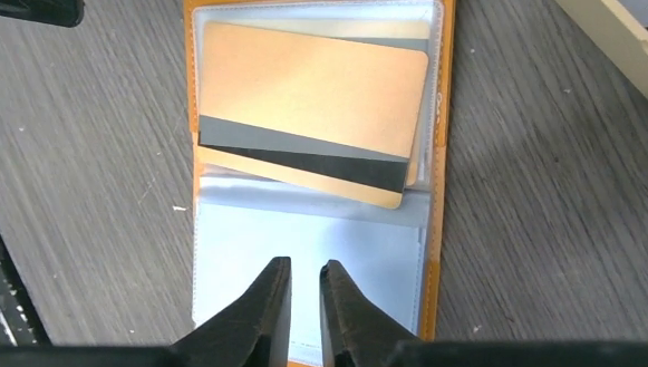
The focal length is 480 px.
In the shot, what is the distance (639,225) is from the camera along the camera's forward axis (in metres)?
0.15

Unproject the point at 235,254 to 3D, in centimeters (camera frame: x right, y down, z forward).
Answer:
(-3.6, 2.9, 19.3)

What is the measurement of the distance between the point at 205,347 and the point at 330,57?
4.58 inches

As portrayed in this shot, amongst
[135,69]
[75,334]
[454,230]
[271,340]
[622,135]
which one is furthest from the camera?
[75,334]

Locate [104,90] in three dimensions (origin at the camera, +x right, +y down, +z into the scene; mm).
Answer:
(-99, -42, 217)

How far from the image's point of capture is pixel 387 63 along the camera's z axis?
0.528ft

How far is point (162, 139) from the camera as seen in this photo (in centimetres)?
21.0

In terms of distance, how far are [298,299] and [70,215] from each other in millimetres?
128

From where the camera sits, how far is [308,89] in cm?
17.3

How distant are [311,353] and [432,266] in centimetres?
6.1

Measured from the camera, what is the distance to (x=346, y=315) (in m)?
0.09

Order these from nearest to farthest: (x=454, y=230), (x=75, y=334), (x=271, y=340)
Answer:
(x=271, y=340), (x=454, y=230), (x=75, y=334)

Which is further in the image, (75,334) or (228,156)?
(75,334)

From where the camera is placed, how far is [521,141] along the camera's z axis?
16.3 centimetres

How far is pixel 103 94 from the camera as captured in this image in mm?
218

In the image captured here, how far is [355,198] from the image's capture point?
174 mm

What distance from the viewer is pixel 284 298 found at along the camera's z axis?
4.68 inches

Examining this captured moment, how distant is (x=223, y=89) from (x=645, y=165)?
0.476 ft

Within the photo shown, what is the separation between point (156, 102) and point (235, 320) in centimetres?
14.3

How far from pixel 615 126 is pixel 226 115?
0.436 feet

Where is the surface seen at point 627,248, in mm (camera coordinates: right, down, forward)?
(98, 21, 156)

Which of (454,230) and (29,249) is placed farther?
(29,249)

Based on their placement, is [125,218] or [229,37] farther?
[125,218]
